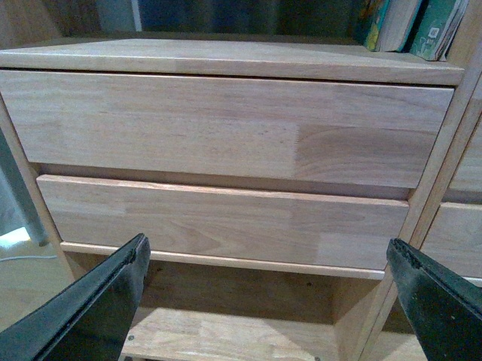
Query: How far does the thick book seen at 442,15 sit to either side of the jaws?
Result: 224 millimeters right, roughly.
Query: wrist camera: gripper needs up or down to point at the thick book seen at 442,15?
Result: Up, as the camera sees it.
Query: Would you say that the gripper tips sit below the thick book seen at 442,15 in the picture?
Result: Yes.
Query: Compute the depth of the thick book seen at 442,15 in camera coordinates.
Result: Maybe 342 millimeters.
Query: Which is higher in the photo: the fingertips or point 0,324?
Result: In the photo, the fingertips appear higher than point 0,324.
